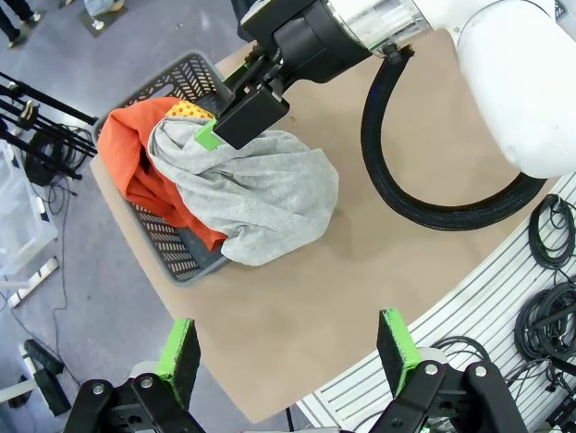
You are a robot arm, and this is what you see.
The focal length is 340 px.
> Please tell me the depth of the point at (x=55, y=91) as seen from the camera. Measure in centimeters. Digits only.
162.6
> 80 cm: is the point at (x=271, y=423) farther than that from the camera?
yes
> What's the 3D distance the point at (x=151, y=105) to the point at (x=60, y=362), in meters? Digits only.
1.723
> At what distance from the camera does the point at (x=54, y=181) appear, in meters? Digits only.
1.537
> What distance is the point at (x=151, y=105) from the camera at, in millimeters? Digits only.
448
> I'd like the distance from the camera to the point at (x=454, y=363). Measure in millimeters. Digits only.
634
